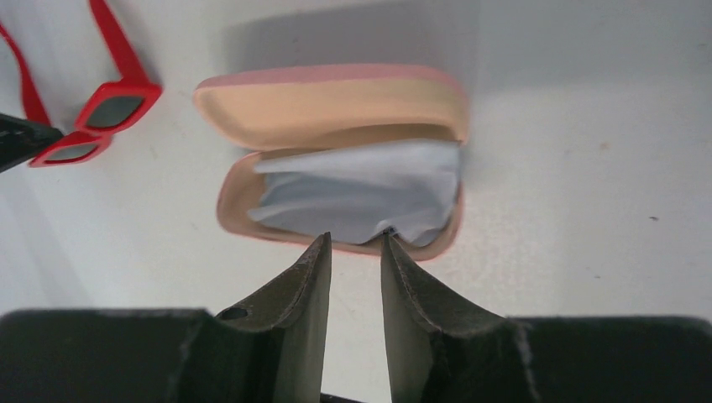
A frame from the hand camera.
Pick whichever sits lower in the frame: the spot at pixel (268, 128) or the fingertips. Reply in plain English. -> The fingertips are lower in the frame.
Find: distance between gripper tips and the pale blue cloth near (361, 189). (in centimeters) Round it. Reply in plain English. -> The pale blue cloth near (361, 189) is 8 centimetres away.
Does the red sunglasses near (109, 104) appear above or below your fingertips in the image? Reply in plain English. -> The red sunglasses near (109, 104) appears above the fingertips in the image.
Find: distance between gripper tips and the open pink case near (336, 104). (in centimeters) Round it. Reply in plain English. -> The open pink case near (336, 104) is 9 centimetres away.
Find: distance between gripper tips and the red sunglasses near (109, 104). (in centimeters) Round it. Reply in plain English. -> The red sunglasses near (109, 104) is 23 centimetres away.
